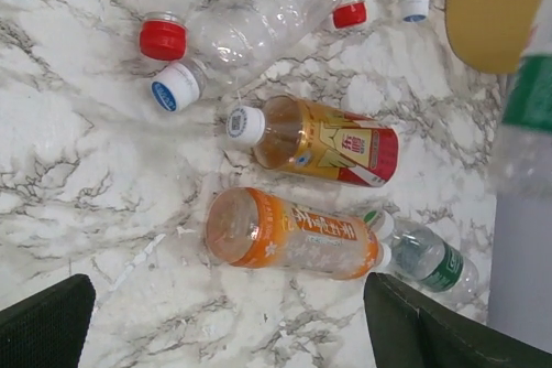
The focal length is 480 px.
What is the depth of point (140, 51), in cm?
35.8
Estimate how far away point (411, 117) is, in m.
0.610
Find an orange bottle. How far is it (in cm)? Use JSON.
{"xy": [312, 140], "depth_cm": 39.5}
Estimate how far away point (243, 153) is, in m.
0.431
